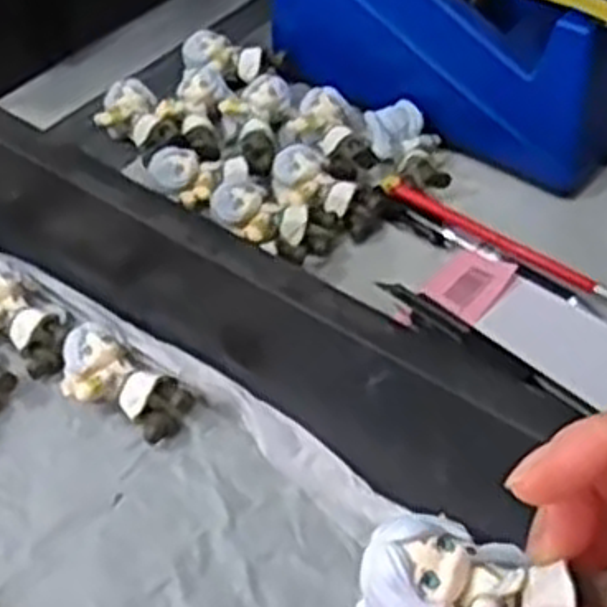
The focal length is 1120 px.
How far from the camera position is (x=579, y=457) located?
267 mm

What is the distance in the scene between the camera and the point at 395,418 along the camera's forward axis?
0.427 m

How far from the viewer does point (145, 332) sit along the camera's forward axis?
502 mm

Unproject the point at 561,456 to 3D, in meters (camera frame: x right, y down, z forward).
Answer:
(0.062, 0.036, 0.268)

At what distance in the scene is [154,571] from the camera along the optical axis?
0.442m

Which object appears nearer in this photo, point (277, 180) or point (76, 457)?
point (76, 457)

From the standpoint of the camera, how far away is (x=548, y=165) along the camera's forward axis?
59.4 centimetres

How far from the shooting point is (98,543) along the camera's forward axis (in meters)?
0.453

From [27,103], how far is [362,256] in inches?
9.73

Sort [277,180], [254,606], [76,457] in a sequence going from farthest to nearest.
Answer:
[277,180], [76,457], [254,606]

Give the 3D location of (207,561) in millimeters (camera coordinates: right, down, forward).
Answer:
(-37, 100, 447)

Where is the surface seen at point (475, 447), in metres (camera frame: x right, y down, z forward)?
(0.062, 0.051, 0.399)

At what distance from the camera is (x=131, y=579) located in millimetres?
441

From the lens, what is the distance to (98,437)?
49.2 cm

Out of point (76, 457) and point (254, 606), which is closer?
point (254, 606)

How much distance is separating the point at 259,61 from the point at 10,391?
26.1 cm

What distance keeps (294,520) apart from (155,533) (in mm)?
55

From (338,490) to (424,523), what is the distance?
190 millimetres

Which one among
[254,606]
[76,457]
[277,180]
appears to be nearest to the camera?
[254,606]

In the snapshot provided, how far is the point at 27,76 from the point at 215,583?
14.56 inches

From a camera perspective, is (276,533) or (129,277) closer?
(276,533)

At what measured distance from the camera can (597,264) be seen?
1.871ft

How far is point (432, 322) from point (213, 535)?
0.143 metres
